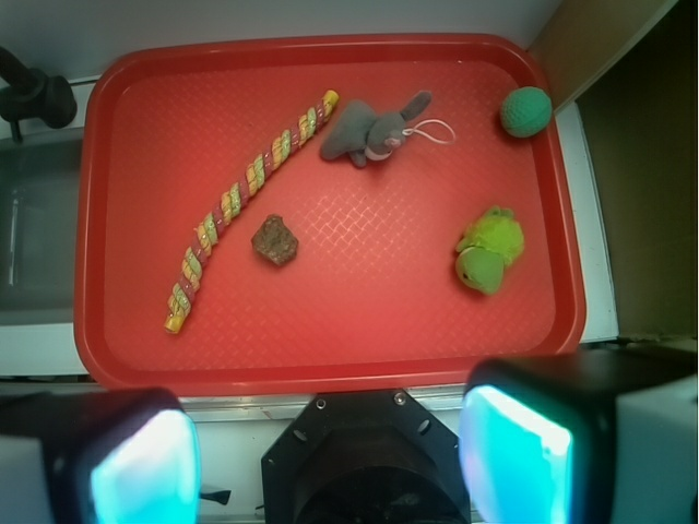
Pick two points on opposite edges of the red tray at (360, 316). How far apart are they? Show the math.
Actual size ≈ 29.5 cm
Edges: (316, 38), (333, 388)
Apparent size = √((333 - 316)² + (388 - 38)²) = 350 px
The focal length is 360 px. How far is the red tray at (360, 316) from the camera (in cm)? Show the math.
Distance = focal length × actual size / apparent size = 360 × 29.5 / 350 = 30.3 cm
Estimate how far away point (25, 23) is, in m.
0.26
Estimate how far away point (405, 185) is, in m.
0.30
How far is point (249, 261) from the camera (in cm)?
29.4
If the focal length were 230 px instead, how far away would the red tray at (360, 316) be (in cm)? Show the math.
Distance = focal length × actual size / apparent size = 230 × 29.5 / 350 = 19.4 cm
